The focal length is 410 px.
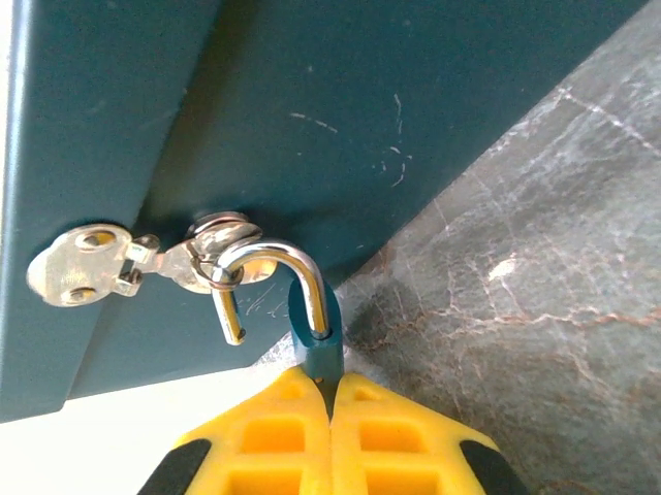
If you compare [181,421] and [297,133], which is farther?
[181,421]

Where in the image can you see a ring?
(210, 270)

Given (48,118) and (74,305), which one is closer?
(48,118)

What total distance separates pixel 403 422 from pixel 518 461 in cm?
2.3

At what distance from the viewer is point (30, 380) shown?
0.091 m

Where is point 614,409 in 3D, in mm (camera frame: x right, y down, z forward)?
(44, 26, 63)

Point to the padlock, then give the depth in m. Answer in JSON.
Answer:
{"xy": [314, 345], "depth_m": 0.085}

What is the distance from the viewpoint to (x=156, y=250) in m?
0.067

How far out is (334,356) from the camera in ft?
0.284

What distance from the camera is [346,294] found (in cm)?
11.2

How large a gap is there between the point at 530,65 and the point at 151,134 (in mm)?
59

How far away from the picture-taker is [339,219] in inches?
3.36

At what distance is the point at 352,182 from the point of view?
0.250 feet

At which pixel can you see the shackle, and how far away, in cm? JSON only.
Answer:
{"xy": [279, 258], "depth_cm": 7.4}

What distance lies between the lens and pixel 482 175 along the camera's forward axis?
81mm

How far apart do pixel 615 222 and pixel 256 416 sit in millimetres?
68

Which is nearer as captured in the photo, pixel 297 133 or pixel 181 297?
pixel 297 133

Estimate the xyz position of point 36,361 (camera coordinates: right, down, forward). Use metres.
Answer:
(-0.063, 0.025, 0.085)

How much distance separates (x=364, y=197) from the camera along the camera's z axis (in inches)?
3.22

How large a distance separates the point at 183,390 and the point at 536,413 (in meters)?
0.180

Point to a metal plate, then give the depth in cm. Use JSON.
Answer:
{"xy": [77, 266], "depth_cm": 6.2}
